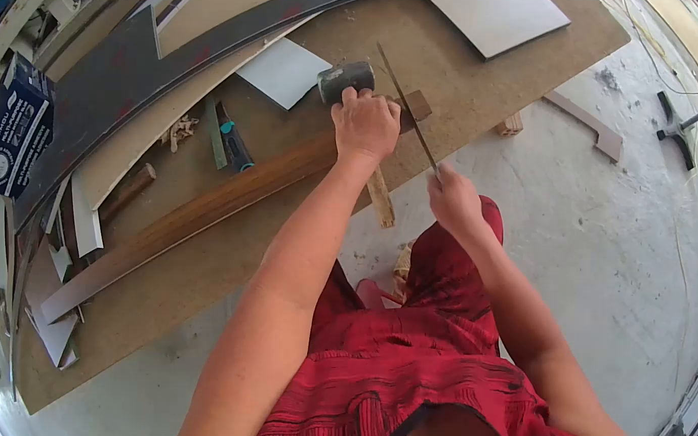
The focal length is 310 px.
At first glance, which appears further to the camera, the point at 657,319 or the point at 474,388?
the point at 657,319

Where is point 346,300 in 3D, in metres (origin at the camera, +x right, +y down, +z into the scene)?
(-0.008, 0.153, 0.563)

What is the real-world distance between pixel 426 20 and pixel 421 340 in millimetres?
547

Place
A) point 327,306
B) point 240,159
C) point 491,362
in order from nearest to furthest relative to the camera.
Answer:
point 491,362 → point 240,159 → point 327,306

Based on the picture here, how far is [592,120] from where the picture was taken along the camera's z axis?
1048 millimetres

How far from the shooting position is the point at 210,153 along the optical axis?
474mm

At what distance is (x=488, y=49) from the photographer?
18.39 inches

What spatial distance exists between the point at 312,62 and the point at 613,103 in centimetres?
153.9

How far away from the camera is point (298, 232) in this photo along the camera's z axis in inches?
12.16

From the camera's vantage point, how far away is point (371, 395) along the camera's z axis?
203 mm

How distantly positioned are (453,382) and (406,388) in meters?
0.037

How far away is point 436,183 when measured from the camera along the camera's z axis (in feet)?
1.378

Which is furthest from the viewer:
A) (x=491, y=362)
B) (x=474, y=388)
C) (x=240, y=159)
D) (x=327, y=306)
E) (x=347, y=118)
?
(x=327, y=306)

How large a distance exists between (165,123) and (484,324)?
0.630 metres

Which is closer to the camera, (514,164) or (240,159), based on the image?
(240,159)

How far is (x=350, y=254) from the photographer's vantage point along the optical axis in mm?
1037

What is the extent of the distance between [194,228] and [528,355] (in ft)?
1.582

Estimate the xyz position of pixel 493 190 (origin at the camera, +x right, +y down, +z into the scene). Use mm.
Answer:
(515, -92, 1024)

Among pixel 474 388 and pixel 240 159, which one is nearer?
pixel 474 388

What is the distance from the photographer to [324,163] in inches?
16.54

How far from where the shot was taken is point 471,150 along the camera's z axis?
1040mm

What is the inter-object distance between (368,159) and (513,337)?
0.291 metres

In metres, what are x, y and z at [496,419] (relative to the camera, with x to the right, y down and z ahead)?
(0.100, 0.154, 0.176)
